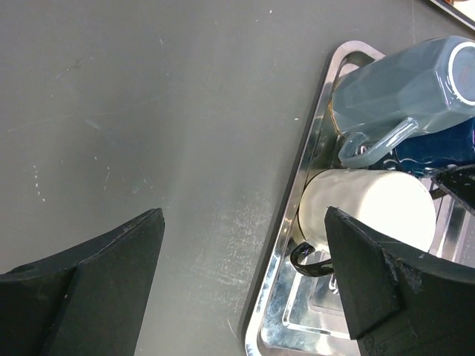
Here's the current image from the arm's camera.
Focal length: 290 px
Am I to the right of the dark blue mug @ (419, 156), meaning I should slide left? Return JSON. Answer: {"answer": false}
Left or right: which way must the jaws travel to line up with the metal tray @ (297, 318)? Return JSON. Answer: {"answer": "right"}
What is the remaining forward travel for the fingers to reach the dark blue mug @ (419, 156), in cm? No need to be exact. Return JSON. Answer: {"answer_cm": 13}
